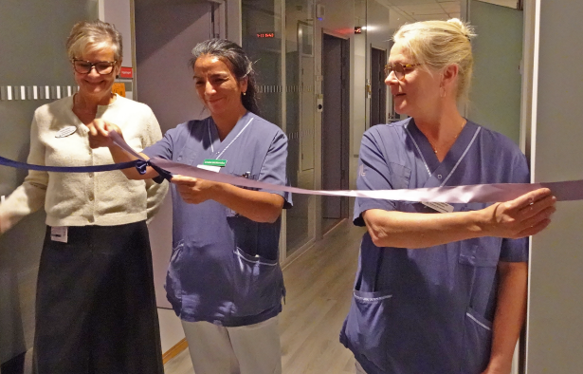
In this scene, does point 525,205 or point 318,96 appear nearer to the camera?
point 525,205

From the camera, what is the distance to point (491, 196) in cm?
118

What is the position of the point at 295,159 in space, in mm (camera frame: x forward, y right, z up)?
(5640, 34, 257)

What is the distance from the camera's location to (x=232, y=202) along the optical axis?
1.76 m

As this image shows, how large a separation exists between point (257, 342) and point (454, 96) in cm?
110

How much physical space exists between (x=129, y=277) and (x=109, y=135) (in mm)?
795

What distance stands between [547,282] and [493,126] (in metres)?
2.15

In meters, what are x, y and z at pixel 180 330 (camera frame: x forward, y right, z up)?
(3.53, -0.66, -0.86)

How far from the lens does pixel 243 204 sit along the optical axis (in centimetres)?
179

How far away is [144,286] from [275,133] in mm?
838

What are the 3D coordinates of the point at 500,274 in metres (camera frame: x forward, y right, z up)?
(1.37, 0.47, -0.20)

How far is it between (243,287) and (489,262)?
872 millimetres

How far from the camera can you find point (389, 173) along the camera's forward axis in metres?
1.40

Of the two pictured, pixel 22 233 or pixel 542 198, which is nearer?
pixel 542 198

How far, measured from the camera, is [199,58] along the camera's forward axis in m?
1.95

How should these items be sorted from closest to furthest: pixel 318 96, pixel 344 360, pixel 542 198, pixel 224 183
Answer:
pixel 542 198 < pixel 224 183 < pixel 344 360 < pixel 318 96

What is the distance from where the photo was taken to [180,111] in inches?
146

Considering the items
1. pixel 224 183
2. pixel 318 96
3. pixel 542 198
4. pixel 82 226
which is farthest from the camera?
pixel 318 96

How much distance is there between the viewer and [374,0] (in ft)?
28.7

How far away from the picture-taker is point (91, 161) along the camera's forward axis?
6.49 ft

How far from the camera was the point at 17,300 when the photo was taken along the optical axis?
2.22m

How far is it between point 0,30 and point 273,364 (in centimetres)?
153

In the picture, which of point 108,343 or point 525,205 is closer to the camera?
point 525,205
